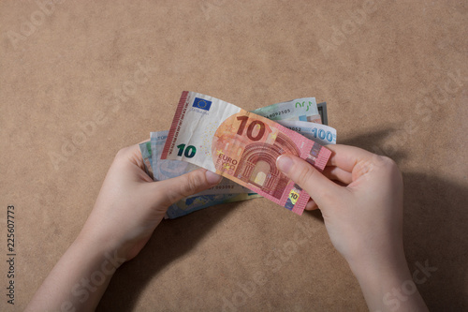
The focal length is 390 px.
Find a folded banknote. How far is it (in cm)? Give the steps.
Location: (243, 145)
Edge pixels: (172, 121), (320, 170)
Size in pixels = √((320 - 172)² + (170 - 121)²) = 156 px
Real size ≈ 12.2 cm
Depth = focal length × real size / size in pixels = 390 × 12.2 / 156 = 30.5 cm
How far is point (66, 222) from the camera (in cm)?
35.3
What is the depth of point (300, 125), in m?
0.311
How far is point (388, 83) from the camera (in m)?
0.367
